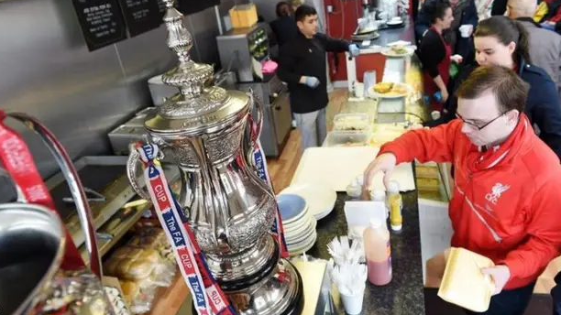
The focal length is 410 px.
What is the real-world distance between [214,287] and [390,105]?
223cm

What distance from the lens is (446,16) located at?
3710 mm

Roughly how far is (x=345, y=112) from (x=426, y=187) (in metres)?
0.74

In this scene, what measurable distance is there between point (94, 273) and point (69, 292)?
0.19 ft

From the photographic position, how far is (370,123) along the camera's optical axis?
249 centimetres

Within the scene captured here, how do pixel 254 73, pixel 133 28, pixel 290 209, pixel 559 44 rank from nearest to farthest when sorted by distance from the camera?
pixel 290 209 < pixel 559 44 < pixel 133 28 < pixel 254 73

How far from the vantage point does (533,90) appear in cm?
207

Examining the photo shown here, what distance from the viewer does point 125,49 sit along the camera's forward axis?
3373mm

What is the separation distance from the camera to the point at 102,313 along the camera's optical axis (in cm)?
46

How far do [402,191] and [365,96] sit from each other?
137 cm

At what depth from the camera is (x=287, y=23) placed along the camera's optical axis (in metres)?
5.30

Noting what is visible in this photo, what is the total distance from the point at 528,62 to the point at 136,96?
2.84 m

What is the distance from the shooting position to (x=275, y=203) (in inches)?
40.4

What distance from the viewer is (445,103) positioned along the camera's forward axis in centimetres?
346

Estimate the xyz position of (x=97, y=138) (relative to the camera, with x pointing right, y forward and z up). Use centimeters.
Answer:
(-132, 301, 14)

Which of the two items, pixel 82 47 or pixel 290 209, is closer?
pixel 290 209

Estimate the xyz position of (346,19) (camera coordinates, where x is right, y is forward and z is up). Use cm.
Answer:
(108, 674, 224)

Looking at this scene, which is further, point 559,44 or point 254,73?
point 254,73

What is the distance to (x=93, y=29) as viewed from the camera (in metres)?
2.89

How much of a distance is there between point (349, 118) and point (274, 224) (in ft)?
4.56

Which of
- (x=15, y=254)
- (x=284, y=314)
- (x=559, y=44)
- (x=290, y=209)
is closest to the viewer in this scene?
(x=15, y=254)

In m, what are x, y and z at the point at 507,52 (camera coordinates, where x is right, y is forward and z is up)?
(1.13, 2.06, 0.52)

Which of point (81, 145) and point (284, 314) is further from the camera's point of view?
point (81, 145)
